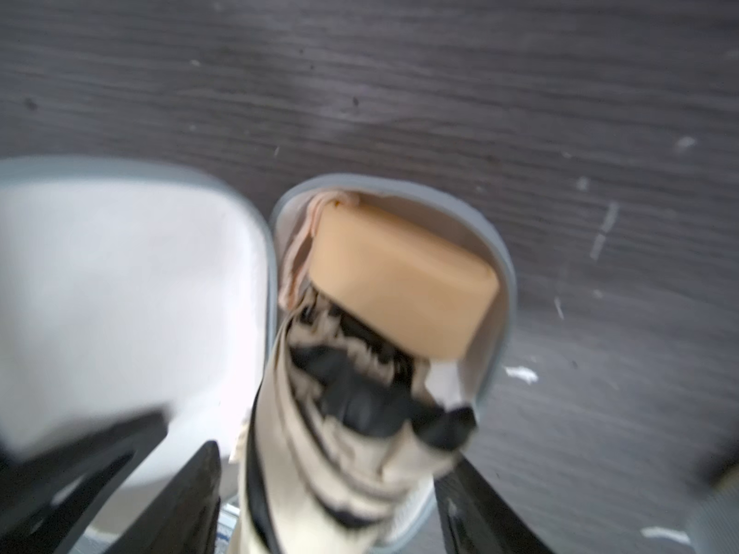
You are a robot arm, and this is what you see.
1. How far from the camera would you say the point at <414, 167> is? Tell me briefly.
Around 10.2 cm.
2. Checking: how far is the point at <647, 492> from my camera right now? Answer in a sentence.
The point at <647, 492> sits about 14.3 cm away.
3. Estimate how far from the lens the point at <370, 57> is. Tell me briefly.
Roughly 9.0 cm from the viewpoint.
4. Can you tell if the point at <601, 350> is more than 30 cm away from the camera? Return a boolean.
false
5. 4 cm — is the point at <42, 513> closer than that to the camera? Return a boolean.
false
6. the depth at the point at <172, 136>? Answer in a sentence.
I'd say 11.0 cm.
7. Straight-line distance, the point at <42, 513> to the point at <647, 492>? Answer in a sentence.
It's about 24.1 cm.
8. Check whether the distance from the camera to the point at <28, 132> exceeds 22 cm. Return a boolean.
false
